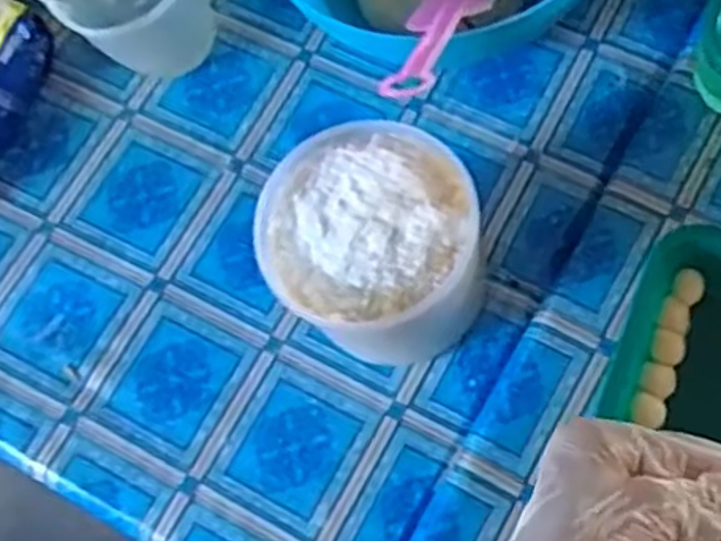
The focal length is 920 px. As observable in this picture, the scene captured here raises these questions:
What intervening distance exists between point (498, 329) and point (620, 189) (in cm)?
12.2

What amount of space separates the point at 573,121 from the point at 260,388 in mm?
280

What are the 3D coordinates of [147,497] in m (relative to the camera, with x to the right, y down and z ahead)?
(-0.125, 0.141, 0.624)

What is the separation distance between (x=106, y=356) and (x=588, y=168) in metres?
0.347

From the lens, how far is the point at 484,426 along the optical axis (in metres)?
0.557

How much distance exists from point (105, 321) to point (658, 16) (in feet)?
1.449

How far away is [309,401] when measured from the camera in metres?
0.618

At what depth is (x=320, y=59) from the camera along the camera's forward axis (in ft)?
2.274

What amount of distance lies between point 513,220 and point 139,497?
0.295 meters

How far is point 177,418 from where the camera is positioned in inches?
24.97

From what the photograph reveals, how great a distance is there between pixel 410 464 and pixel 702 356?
196 millimetres

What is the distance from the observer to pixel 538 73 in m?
0.647

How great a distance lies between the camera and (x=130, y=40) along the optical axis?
0.706 meters

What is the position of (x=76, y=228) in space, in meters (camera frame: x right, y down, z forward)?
(-0.188, -0.030, 0.696)

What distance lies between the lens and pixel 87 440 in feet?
2.108

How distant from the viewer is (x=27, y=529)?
1454mm

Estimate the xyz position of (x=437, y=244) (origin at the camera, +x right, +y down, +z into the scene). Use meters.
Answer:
(0.046, -0.015, 0.520)

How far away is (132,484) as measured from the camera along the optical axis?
62.5 cm
